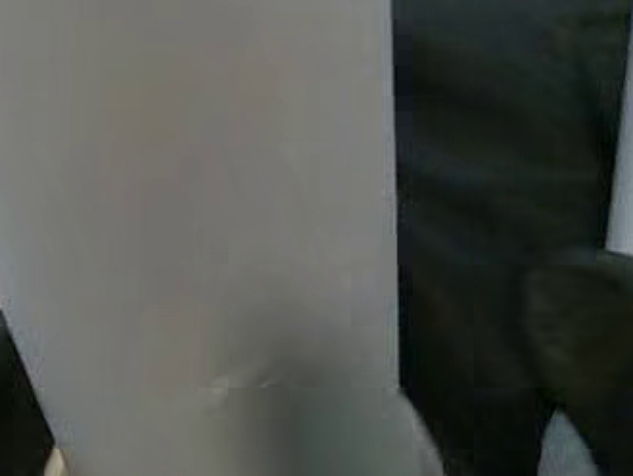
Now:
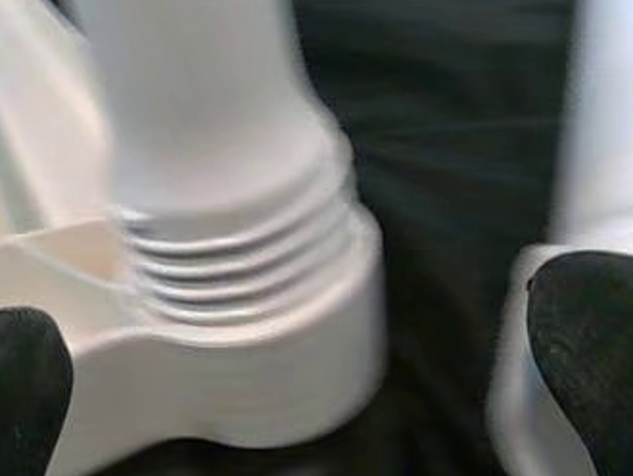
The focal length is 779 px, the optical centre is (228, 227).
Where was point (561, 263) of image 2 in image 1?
on the gripper
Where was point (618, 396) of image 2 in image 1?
on the gripper
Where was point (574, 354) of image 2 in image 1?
on the gripper
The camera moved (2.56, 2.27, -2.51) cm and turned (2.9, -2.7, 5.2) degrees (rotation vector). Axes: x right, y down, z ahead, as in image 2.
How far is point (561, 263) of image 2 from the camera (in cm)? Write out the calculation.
In image 1: it moves with the camera, so can't triangulate
Estimated depth: about 9.7 cm
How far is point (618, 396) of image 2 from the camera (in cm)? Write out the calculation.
In image 1: it moves with the camera, so can't triangulate
Estimated depth: about 8.0 cm
